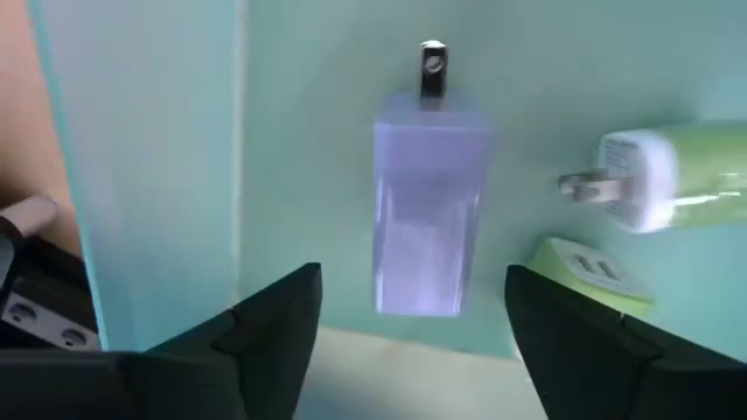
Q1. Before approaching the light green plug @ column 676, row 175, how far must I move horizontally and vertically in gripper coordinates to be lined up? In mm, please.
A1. right by 76 millimeters / up by 29 millimeters

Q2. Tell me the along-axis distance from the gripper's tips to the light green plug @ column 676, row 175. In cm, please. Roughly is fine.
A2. 1 centimeter

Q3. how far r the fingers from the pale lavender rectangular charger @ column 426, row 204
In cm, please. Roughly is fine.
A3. 2 centimeters

